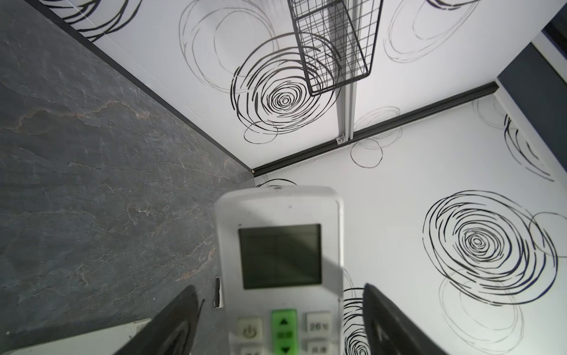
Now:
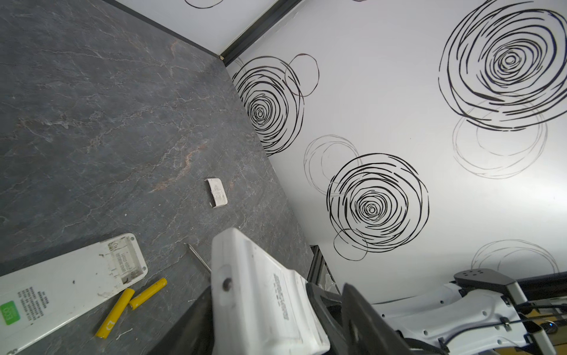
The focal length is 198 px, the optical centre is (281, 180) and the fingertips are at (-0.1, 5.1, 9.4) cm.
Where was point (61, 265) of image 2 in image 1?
[103, 339]
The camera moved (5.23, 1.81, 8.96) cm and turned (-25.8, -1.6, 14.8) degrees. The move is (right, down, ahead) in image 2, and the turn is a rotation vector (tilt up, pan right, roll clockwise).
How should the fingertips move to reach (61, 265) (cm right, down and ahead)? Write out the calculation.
In image 1: (103, 339)
Lens distortion: small
Corrected for the turn = (103, 339) rotated by (25.8, 1.6, -14.8) degrees = (176, 252)
Shift in x = 176 - 61 = 115 px
Pixels from centre = 176 - 281 = -105 px
Depth = (focal length * move right - pixels from centre * move ahead) / shift = (198 * 5.23 - (-105) * 8.96) / 115 = (1035.54 - (-940.8)) / 115 = 1976.34 / 115 = 17.2 cm
Right of the camera: about -19.2 cm
Down from the camera: about 6.9 cm
Offset = (right, down, depth) - fingertips = (-19.2, 6.9, 17.2) - (-0.1, 5.1, 9.4) = (-19.1, 1.8, 7.8) cm
Would closing now pinch that exact spot? no
